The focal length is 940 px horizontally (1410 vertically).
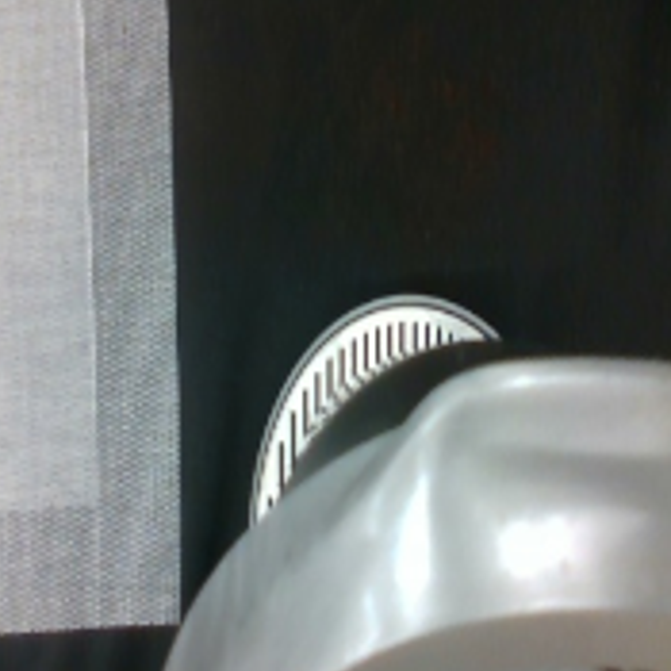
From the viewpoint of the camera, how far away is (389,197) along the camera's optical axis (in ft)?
1.527

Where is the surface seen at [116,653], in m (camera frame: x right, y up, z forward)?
(-0.109, -0.105, 0.467)

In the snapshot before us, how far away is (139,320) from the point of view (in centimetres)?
46.9

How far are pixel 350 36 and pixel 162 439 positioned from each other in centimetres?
16.2

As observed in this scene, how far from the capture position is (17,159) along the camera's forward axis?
1.547ft

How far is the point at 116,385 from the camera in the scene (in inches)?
18.49

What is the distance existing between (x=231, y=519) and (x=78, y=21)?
0.181 metres

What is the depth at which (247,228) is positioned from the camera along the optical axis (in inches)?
18.38

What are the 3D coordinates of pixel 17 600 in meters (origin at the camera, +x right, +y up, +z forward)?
(-0.159, -0.088, 0.471)

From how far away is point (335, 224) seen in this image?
466 millimetres

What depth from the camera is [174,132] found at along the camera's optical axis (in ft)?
1.536

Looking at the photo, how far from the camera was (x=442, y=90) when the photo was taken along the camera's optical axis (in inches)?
18.30

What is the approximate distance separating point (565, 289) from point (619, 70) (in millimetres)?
75

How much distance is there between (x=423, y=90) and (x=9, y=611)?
0.268m

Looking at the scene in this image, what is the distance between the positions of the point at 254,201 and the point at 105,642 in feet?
0.538

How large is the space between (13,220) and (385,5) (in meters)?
0.197

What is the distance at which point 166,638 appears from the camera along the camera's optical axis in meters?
0.466

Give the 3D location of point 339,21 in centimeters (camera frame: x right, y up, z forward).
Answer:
(0.2, 10.3, 46.6)
